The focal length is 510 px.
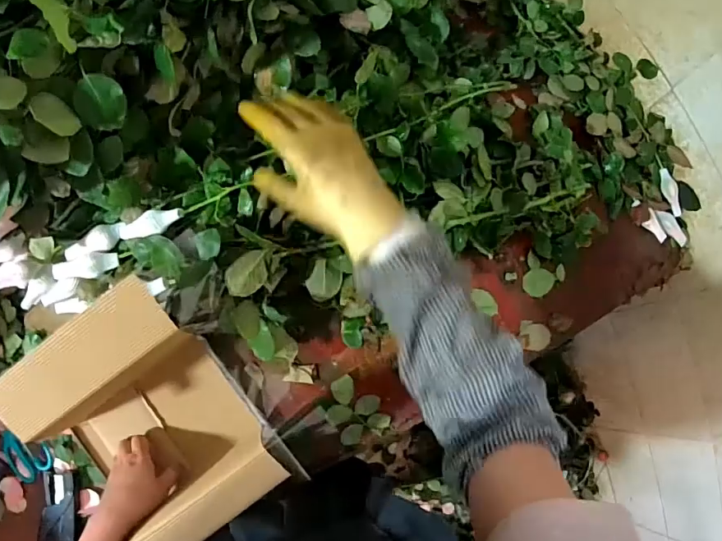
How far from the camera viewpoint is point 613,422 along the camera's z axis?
4.450 ft

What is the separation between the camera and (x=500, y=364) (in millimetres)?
415

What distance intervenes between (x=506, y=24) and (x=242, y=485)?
85.7 centimetres

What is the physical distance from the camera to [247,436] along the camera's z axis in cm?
60.5

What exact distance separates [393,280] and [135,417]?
408 millimetres

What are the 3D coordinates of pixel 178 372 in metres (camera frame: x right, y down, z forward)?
(-0.233, 0.131, 0.609)

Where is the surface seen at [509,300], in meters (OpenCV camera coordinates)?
(0.229, 0.040, 0.749)

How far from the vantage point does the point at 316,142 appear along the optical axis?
446 mm

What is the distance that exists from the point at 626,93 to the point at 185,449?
0.955 meters

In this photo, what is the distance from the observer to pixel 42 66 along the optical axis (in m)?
0.343

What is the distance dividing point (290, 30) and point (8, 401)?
1.657 feet

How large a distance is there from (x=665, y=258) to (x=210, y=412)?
2.763ft

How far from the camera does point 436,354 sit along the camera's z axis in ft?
1.408

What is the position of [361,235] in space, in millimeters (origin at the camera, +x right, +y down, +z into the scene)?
(1, -30, 437)

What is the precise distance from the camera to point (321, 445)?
2.127ft

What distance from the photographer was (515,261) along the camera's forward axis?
2.457 ft

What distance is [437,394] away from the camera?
439 mm
